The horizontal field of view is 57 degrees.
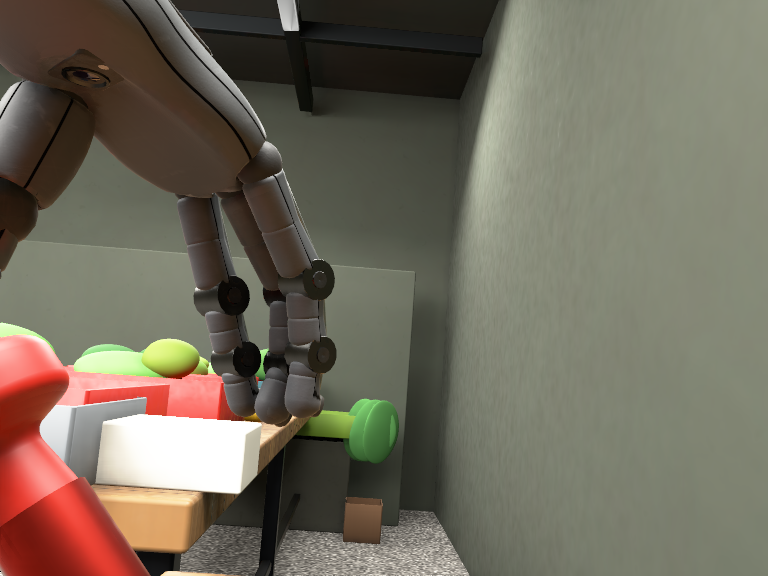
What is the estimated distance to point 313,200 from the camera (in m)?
5.440

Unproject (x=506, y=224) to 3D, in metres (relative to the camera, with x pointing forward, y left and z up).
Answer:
(3.355, -0.587, 0.304)

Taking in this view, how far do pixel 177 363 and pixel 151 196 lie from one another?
353.5 centimetres

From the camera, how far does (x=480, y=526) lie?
3.403 meters

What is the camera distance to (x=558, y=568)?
214.9cm

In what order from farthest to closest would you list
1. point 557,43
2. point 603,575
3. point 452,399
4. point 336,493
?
1. point 452,399
2. point 336,493
3. point 557,43
4. point 603,575

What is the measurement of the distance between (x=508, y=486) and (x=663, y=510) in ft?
4.778

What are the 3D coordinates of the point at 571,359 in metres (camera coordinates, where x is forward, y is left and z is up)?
(2.184, -0.585, -0.223)

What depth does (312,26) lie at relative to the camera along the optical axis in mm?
4211

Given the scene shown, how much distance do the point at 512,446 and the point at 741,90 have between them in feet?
6.174

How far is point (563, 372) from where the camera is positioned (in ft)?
7.404

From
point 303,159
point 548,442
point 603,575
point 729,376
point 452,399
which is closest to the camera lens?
point 729,376

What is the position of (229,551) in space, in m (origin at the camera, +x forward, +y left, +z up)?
(3.693, 0.815, -1.391)

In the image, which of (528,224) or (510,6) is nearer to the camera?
(528,224)

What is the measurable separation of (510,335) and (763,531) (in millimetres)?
1963

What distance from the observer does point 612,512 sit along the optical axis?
1.755m

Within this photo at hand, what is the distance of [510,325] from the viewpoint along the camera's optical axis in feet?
10.143

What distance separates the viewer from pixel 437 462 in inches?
204.59

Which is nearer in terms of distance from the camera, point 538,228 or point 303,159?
point 538,228

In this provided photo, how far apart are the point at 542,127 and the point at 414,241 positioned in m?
2.686

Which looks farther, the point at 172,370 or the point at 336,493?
the point at 336,493

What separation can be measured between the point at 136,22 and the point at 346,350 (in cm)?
458.4

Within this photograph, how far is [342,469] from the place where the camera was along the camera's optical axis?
4331mm
